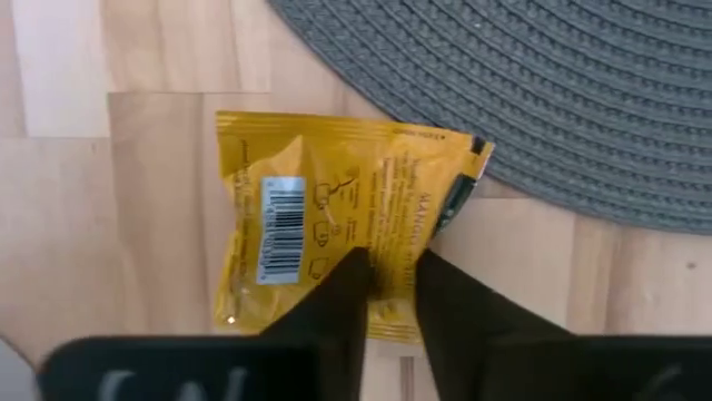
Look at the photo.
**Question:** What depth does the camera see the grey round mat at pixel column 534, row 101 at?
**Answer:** Somewhere near 89 mm.

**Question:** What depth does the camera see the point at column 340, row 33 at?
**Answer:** Somewhere near 83 mm.

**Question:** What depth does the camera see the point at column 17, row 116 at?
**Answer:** Somewhere near 83 mm.

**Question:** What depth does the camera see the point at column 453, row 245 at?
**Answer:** Somewhere near 97 mm.

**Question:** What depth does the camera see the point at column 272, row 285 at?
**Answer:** Somewhere near 90 mm.

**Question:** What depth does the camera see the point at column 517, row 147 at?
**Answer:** Somewhere near 90 mm.

